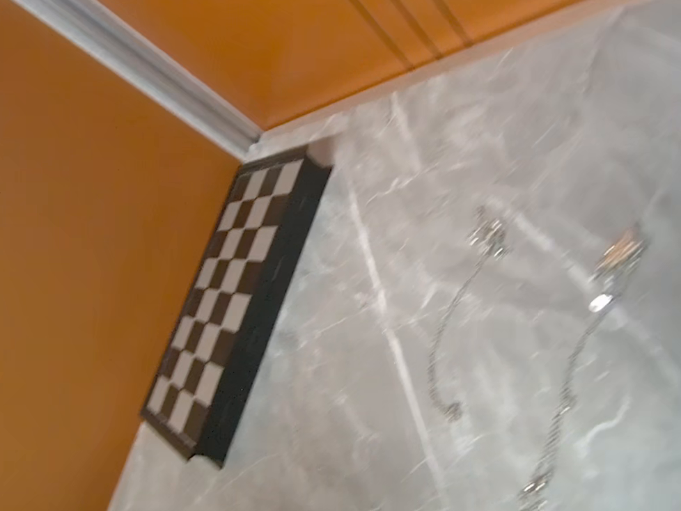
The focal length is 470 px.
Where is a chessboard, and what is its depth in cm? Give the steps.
Pixel: (228, 319)
Edges: (178, 450), (289, 151)
Apparent size = √((289 − 178)² + (450 − 151)²) = 319 px
Actual size ≈ 31.1 cm
Depth = focal length × actual size ÷ apparent size = 470 × 31.1 ÷ 319 = 45.8 cm
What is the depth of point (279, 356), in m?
0.458
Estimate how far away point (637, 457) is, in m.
0.216
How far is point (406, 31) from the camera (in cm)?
45.3
